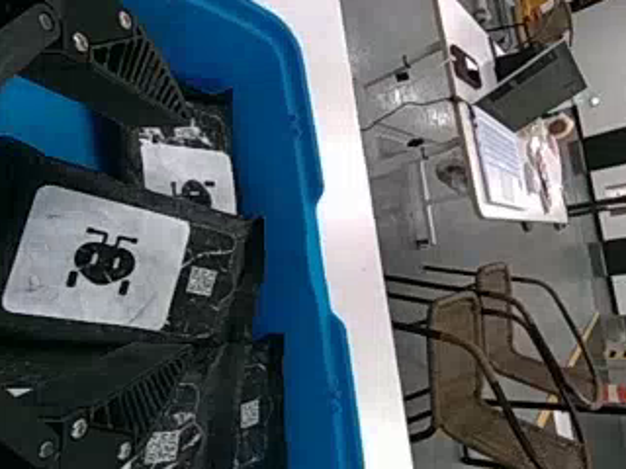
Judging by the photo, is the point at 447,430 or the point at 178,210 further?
the point at 447,430

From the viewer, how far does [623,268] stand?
6.486m

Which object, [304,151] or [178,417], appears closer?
[178,417]

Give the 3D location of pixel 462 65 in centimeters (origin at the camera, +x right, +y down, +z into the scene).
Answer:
(36.0, -40.7, 99.4)

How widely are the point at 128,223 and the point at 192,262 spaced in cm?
3.7

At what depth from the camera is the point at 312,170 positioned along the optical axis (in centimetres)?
28.2

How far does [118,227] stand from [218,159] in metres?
0.088

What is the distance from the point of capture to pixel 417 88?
96.52 inches

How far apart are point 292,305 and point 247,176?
3.78 inches

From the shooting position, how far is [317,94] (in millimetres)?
433

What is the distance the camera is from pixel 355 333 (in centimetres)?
41.3

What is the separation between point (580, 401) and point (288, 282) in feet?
4.989

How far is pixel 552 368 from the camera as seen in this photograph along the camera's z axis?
1.372m

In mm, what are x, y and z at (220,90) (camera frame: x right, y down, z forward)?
(-65, -102, 304)

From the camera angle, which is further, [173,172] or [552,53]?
[552,53]

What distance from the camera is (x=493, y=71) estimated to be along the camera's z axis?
124.6cm

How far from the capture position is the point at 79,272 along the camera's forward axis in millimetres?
197
